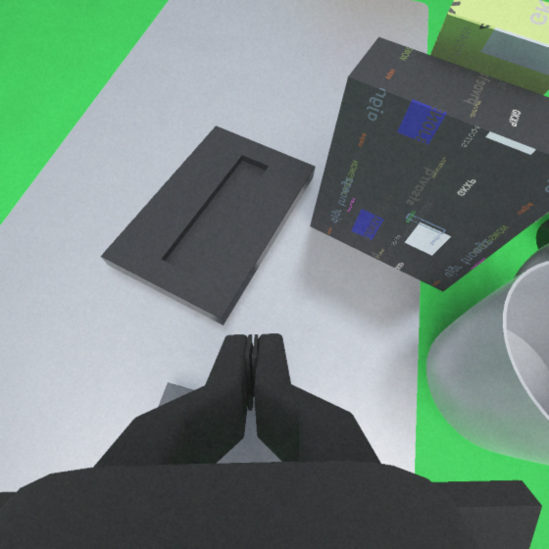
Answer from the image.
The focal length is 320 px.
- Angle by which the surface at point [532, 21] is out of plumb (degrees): 65
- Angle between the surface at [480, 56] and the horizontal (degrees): 65
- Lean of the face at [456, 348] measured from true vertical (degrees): 4
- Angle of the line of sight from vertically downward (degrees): 26
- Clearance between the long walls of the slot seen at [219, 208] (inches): 1.0
